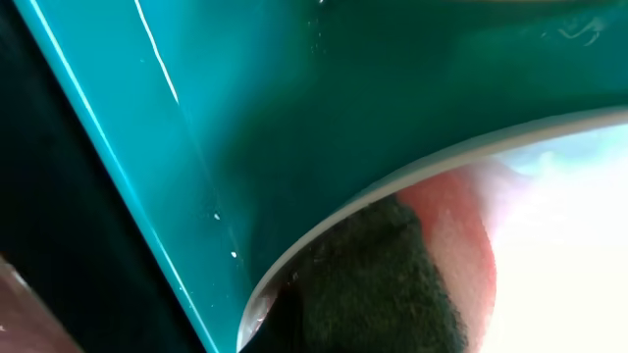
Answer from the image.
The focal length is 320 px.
Query: what is distance between the spot at pixel (x=295, y=316) and the spot at pixel (x=279, y=333)
I need it in cm.
Result: ~0.8 cm
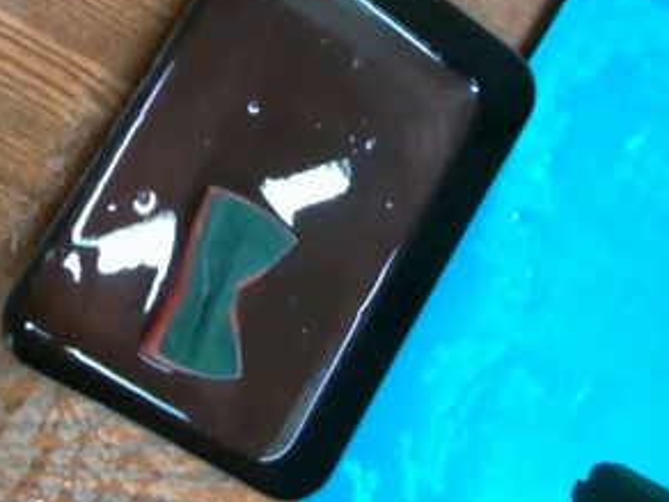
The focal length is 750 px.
Query: what is distance between the spot at pixel (x=663, y=404) and the spot at pixel (x=649, y=81)
I need it in cm.
Result: ~20.7 cm
